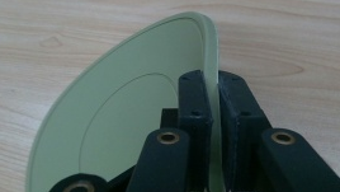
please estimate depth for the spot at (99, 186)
Approximately 6.1 cm.

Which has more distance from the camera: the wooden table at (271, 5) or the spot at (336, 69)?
The wooden table at (271, 5).

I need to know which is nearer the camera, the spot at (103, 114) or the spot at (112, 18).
The spot at (103, 114).

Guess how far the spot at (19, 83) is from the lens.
Approximately 22.2 cm.

